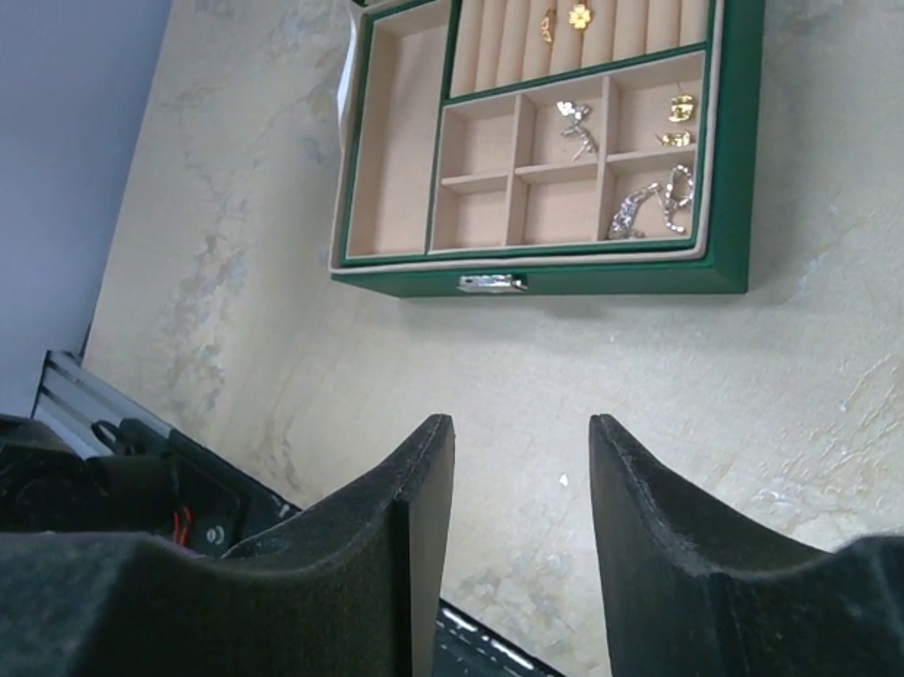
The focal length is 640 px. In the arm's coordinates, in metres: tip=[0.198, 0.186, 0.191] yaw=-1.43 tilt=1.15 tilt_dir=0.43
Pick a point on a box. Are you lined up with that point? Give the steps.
Box: pixel (486, 189)
Going straight down, the gripper lands at: (732, 448)
Offset right in the image ≈ -0.108 m
Offset up in the image ≈ 0.136 m
Image right, in the arm's axes = (cos(yaw), sin(yaw)) = (cos(-1.43), sin(-1.43)) = (0.140, -0.990)
Image up, in the arm's axes = (-sin(yaw), cos(yaw)) = (0.990, 0.140)
Move = offset right × image right + offset up × image up = -0.108 × (0.140, -0.990) + 0.136 × (0.990, 0.140) = (0.120, 0.126) m
Target = tip + move = (0.198, 0.186) + (0.120, 0.126) = (0.318, 0.312) m
Distance to move = √(0.120² + 0.126²) = 0.174 m
Lined up (within 0.02 m)? 0.174 ≥ 0.02, so no
